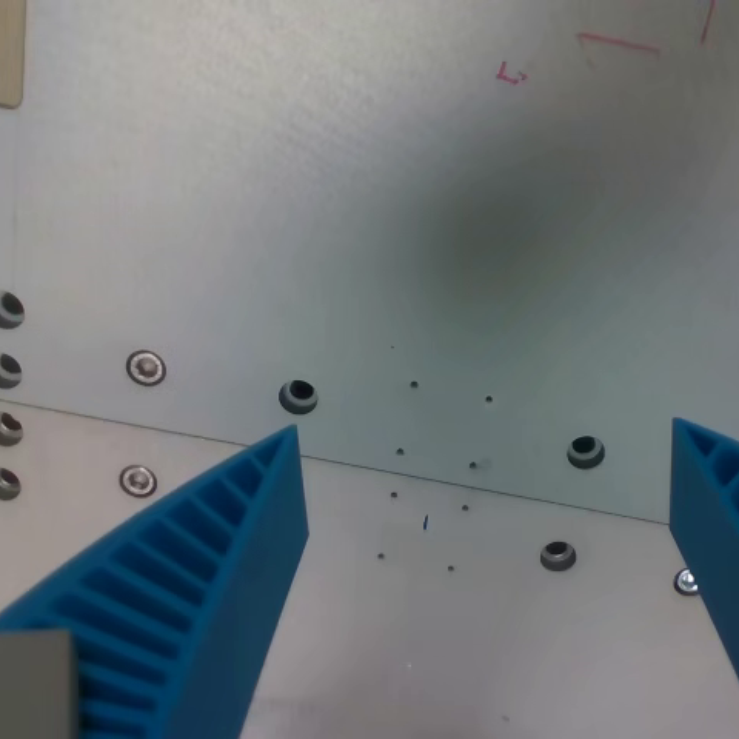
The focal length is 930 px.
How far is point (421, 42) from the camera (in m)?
0.406
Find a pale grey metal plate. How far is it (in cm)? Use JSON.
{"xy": [488, 200], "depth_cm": 43.7}
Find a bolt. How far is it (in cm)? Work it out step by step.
Location: (147, 365)
Opposite edges: (127, 368), (165, 368)
Size in the image = 165 - 127 = 38 px
Actual size ≈ 1.9 cm
Depth = focal length × actual size / size in the image = 930 × 1.9 / 38 = 46.5 cm
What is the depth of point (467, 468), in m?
0.504
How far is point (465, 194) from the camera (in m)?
0.436
